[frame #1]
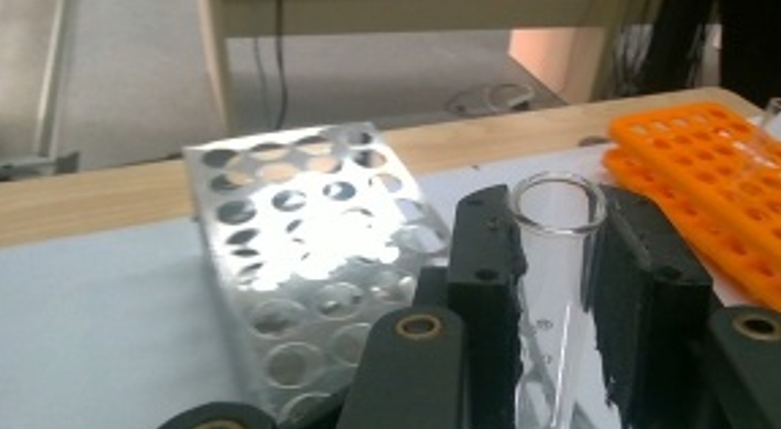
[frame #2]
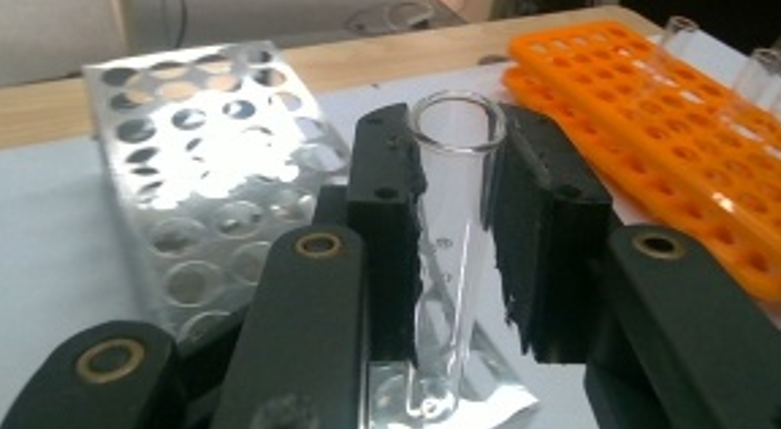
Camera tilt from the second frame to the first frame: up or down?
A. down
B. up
B
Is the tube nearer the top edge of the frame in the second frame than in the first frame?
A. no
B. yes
B
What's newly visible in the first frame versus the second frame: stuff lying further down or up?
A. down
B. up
B
